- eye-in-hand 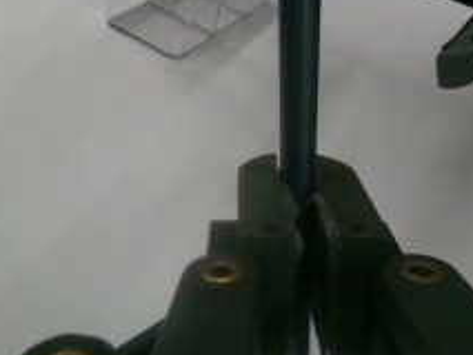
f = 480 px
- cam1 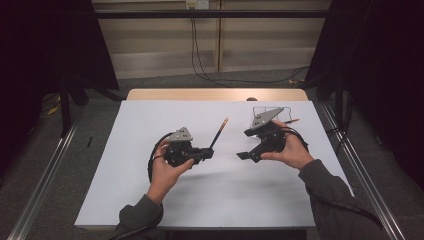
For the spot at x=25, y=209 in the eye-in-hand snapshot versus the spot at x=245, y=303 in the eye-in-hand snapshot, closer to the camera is the spot at x=245, y=303 in the eye-in-hand snapshot.
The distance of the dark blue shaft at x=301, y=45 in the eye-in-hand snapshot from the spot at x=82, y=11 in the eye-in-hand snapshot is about 27.4 centimetres.
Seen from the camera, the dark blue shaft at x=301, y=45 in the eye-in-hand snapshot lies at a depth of 7.5 centimetres.
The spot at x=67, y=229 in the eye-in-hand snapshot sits 20.0 centimetres from the camera.
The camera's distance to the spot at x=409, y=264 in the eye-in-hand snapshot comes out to 7.0 centimetres.
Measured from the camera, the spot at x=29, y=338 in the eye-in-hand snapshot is 16.7 centimetres away.
